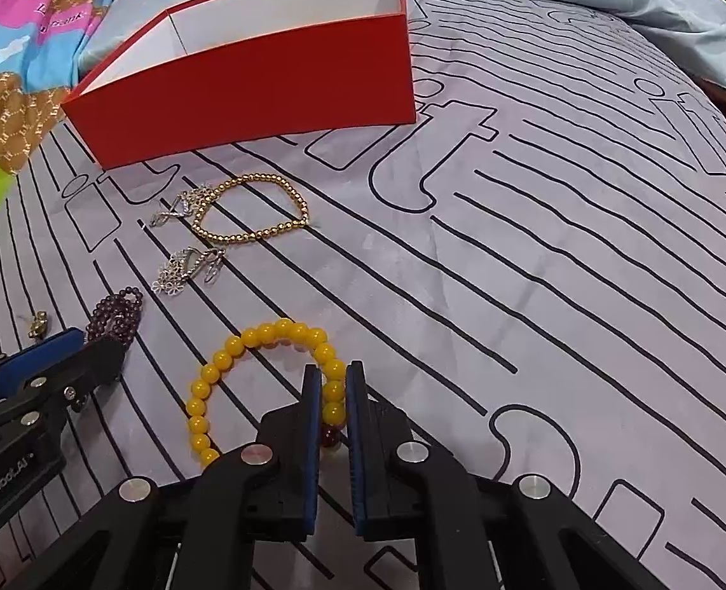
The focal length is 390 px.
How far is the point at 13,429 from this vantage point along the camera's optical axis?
0.233 ft

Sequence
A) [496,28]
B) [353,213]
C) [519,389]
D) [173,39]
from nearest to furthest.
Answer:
[519,389], [353,213], [496,28], [173,39]

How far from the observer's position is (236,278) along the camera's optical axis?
6.72 inches

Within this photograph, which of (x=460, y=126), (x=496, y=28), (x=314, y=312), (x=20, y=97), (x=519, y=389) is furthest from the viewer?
(x=20, y=97)

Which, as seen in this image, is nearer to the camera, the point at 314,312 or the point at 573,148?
the point at 314,312

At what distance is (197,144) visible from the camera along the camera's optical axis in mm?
222

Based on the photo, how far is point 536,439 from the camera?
118 mm

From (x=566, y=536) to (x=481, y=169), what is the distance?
0.168 metres

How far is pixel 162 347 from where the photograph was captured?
158 millimetres

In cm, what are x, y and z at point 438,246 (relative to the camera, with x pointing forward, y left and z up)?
(16.4, -3.2, 2.0)

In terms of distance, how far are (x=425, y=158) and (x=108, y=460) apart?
8.15 inches

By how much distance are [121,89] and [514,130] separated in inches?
9.09

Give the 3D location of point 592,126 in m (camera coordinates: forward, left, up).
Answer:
(0.188, -0.137, 0.096)

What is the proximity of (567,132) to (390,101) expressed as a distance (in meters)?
0.102

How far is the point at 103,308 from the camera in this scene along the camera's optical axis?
16.6 cm

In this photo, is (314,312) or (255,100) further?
(255,100)

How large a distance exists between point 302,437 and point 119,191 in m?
0.227

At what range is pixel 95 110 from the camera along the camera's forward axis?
19.1 centimetres

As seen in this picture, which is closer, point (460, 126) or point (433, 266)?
point (433, 266)

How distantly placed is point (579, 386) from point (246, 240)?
0.156m

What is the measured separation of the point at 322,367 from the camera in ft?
0.452

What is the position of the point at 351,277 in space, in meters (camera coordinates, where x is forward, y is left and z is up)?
(0.163, 0.005, 0.007)

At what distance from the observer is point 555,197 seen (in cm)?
16.7
